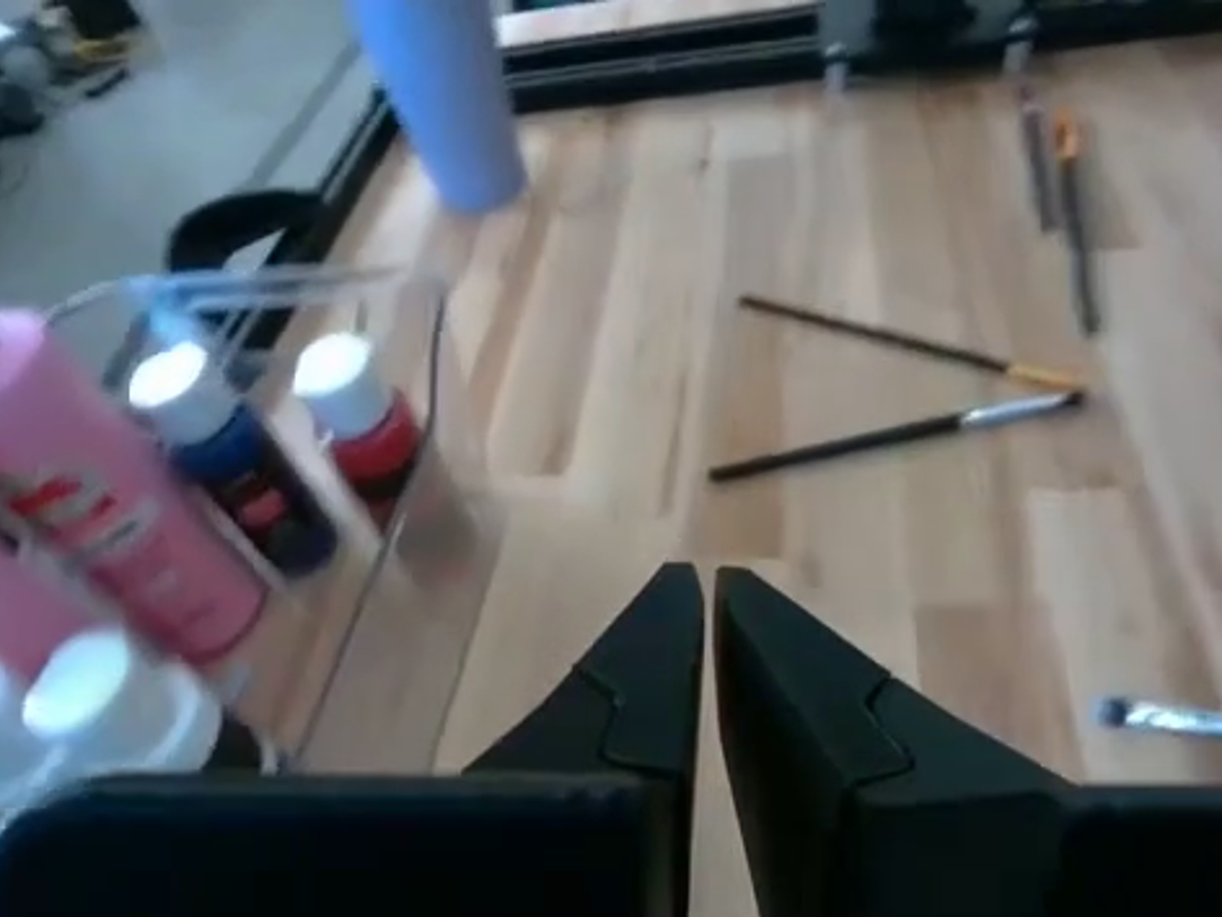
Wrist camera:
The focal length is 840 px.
left or right: which way should the blue bottle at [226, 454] move to be centred horizontally in the shot? Right.
Would the blue bottle be narrow enough to fit between fingers spread 5 centimetres apart? Return a boolean. True
